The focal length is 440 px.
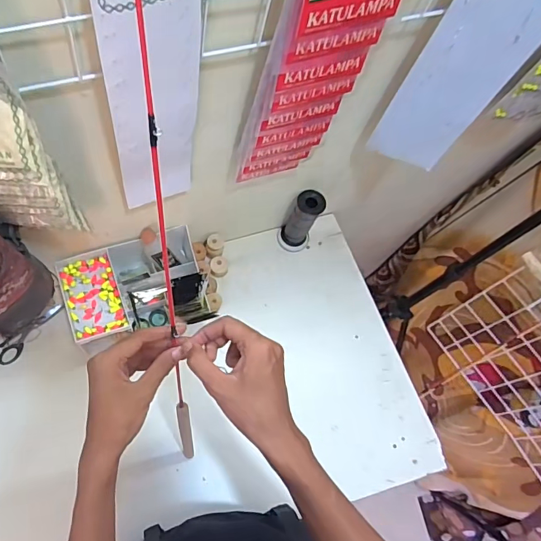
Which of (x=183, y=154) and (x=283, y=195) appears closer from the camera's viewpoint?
(x=183, y=154)

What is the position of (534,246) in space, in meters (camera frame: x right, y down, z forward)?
(0.469, -0.034, 0.943)

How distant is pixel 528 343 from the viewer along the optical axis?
92.9cm

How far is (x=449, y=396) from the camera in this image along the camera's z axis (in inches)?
48.05

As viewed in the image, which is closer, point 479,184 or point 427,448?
point 427,448

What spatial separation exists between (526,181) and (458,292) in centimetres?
30.8

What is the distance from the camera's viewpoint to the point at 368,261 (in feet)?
4.047

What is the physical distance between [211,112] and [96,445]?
0.400 meters

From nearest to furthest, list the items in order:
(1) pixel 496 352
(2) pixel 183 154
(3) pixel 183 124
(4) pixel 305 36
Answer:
(4) pixel 305 36 < (3) pixel 183 124 < (2) pixel 183 154 < (1) pixel 496 352

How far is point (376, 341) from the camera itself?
2.683 feet

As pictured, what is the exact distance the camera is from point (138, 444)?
65.2cm

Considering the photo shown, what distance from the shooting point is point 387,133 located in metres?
0.651

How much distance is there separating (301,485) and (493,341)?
2.416 ft

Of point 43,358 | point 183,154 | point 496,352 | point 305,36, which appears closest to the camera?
point 305,36

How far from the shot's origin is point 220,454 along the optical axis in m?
0.675

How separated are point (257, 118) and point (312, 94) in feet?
0.209

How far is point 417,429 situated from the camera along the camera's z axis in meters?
0.772

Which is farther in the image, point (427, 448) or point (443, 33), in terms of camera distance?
point (427, 448)

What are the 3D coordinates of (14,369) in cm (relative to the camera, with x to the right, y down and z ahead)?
(-44.0, 17.0, 66.1)

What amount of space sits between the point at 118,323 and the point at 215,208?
244mm

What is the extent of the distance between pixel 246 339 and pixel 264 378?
3.9 centimetres

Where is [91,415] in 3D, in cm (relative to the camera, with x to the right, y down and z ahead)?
(-16.9, 13.7, 37.3)

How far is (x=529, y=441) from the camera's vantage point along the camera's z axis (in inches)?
40.22
